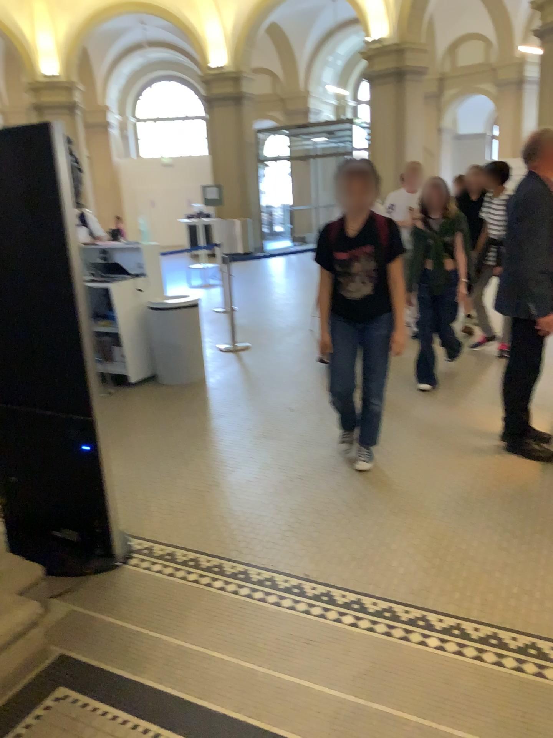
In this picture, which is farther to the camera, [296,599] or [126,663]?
[296,599]

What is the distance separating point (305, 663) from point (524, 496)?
1.55 meters

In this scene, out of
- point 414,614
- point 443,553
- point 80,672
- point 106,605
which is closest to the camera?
point 80,672

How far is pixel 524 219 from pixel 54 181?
2216 mm

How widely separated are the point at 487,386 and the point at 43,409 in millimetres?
3330

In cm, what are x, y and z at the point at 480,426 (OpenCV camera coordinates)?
(133, 39, 399)

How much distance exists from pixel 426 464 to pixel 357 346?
2.59 feet

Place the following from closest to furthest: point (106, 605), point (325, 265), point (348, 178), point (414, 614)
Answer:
point (414, 614) < point (106, 605) < point (348, 178) < point (325, 265)

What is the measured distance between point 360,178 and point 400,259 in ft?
2.23

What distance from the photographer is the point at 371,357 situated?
3.34m

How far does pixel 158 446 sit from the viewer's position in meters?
3.90

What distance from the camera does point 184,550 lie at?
2744 millimetres

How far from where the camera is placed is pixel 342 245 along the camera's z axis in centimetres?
316

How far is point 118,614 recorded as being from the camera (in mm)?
2355

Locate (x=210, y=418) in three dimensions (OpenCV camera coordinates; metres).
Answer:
(-0.48, 0.37, 4.37)

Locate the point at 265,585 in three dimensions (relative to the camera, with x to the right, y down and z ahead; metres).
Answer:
(-0.05, 0.88, 2.48)

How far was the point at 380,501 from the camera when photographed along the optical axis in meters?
3.09

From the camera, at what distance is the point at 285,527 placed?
9.50 ft

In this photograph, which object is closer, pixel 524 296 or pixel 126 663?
pixel 126 663

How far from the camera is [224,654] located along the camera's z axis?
6.92 feet

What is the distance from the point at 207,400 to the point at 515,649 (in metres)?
3.05

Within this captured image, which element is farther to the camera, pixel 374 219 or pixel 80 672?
pixel 374 219

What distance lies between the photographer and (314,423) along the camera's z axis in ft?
13.7
